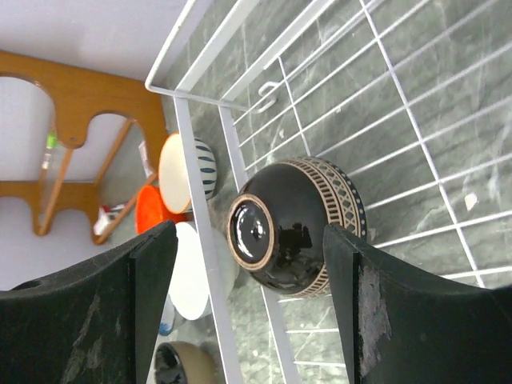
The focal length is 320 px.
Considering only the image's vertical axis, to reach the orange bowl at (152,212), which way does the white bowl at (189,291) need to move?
up
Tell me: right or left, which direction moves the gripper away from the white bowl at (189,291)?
right
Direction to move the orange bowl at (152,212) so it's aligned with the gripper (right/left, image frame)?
right
